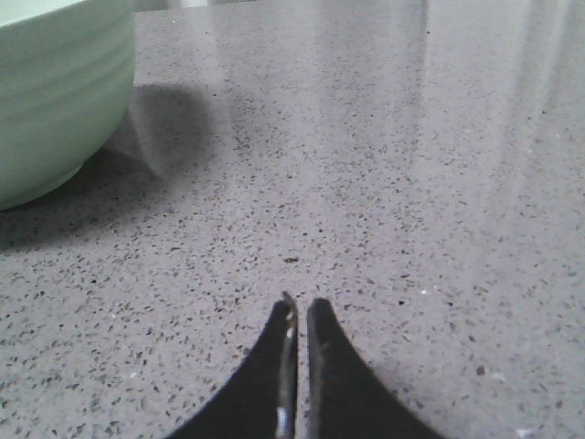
<question>Find the depth of the bowl at [55, 91]. Roughly is fine.</question>
<answer>~0.19 m</answer>
<question>Order point [191, 398] and point [280, 239] by distance to the camera: which is closest?</question>
<answer>point [191, 398]</answer>
<question>Guess how far point [322, 157] is from the lens. Roughly is fine.</question>
<answer>~0.26 m</answer>
